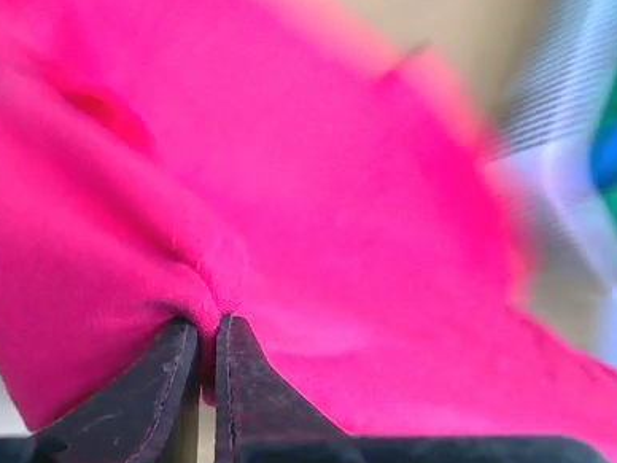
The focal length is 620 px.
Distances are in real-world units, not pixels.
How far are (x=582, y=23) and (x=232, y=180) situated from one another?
0.422 meters

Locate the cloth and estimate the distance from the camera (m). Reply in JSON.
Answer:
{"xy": [247, 171], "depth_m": 0.433}

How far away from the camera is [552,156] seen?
0.569 meters

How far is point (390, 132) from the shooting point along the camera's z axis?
0.541 m

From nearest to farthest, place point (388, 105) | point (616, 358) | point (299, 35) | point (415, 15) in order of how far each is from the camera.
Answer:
1. point (299, 35)
2. point (388, 105)
3. point (415, 15)
4. point (616, 358)

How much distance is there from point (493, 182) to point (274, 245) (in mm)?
273

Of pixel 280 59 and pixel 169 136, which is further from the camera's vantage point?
pixel 280 59

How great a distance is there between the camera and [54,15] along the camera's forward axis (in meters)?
0.354

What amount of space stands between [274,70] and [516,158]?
26.2 centimetres

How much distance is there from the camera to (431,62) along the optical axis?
0.619 metres

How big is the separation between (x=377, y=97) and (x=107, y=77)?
24.9cm

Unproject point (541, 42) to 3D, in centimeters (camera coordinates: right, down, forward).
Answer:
(24.6, -20.1, 70.3)

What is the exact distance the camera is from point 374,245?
504 millimetres

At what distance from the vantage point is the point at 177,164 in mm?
396

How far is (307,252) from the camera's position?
17.73 inches

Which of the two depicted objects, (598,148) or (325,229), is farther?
(598,148)

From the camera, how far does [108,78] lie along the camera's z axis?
37.1 centimetres

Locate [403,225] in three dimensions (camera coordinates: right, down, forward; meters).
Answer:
(0.078, -0.005, 0.535)
